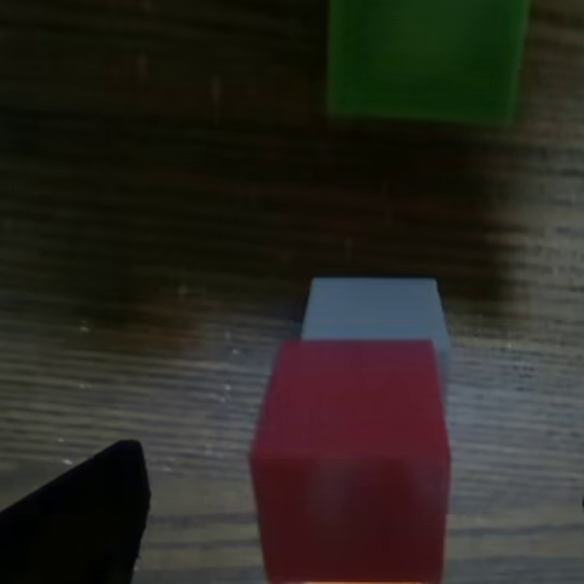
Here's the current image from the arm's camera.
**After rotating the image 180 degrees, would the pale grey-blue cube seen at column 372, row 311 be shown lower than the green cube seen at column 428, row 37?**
No

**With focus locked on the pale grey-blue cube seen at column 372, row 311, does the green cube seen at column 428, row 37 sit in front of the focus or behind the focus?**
In front of the focus

